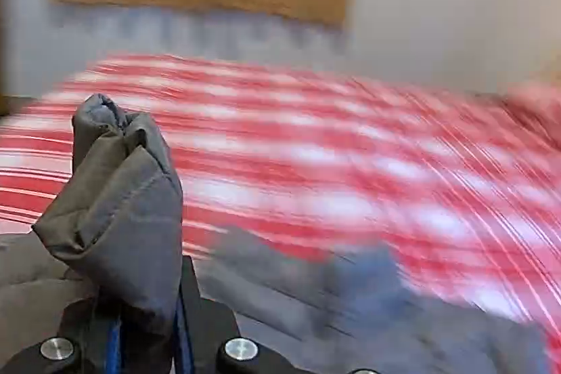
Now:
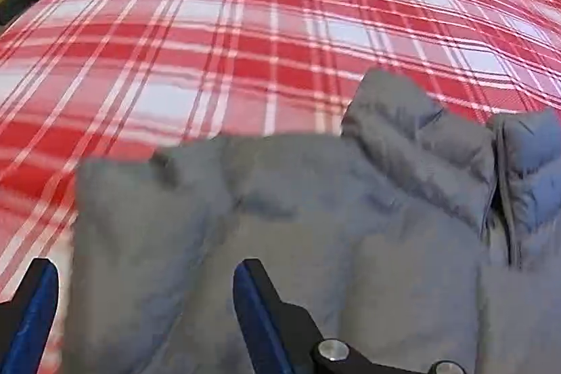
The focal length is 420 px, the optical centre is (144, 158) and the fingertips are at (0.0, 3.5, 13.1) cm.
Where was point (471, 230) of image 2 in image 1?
[296, 340]
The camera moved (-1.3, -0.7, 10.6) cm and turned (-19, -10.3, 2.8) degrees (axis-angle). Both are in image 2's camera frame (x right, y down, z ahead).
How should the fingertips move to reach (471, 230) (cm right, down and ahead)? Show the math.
Match in image 1: (296, 340)
Lens distortion: too large to triangulate
Depth by eye: about 18.0 cm
Right of the camera: about 18.4 cm
Down from the camera: about 4.1 cm
Offset = (right, down, depth) - fingertips = (18.4, 4.1, 18.0) - (0.0, 3.5, 13.1) = (18.4, 0.6, 4.9) cm
Between the fingers? no
